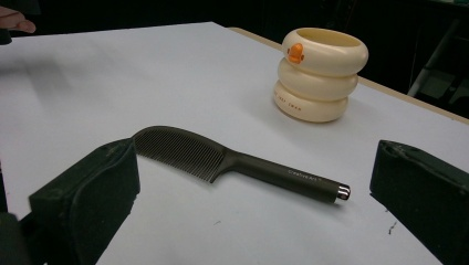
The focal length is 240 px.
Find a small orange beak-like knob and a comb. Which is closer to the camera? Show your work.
Small orange beak-like knob: pixel (295, 51), depth ~ 27.2 cm
Comb: pixel (172, 146), depth ~ 24.6 cm
Compare the depths: 24.6 < 27.2
Answer: comb
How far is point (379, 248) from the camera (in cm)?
18.5
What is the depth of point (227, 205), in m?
0.204
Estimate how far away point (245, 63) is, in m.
0.466
